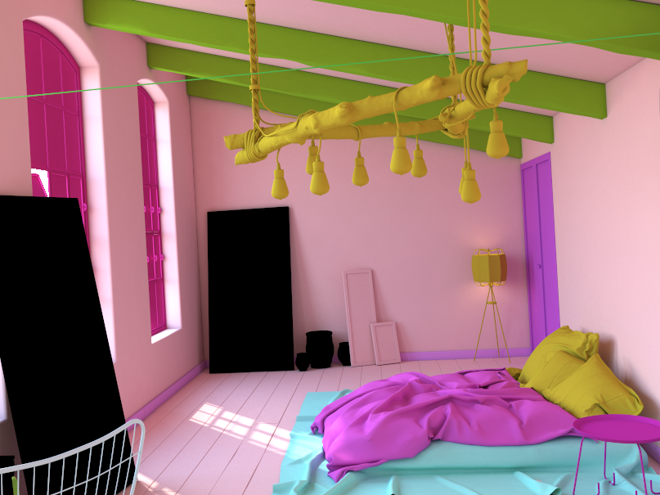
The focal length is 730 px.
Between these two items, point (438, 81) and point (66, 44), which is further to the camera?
point (66, 44)

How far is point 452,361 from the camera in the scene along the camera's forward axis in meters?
9.81

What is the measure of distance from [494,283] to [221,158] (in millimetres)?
4085

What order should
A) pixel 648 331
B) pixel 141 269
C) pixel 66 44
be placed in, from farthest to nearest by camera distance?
pixel 141 269
pixel 66 44
pixel 648 331

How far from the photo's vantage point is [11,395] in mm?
4479

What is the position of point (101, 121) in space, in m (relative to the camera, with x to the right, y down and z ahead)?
(-2.17, -1.20, 6.77)

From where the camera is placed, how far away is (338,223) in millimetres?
10025

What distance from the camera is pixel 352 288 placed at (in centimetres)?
988

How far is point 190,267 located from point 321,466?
4.65m

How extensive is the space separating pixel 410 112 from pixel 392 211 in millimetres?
2152

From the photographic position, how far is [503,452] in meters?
5.40

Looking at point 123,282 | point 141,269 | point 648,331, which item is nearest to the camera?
point 648,331

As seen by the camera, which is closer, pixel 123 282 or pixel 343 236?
pixel 123 282

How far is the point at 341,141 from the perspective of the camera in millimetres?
9987

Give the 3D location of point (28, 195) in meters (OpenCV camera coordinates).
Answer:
(-2.21, -0.38, 5.21)

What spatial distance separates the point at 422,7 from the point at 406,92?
117 cm

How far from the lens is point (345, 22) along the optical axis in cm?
580

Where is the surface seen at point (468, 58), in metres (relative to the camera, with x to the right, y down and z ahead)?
(1.17, -1.60, 6.18)

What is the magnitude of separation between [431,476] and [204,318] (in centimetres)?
547

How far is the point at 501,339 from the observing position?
993 cm

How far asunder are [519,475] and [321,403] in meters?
2.88

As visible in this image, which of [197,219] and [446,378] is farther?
[197,219]

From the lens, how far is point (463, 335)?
9.96 m
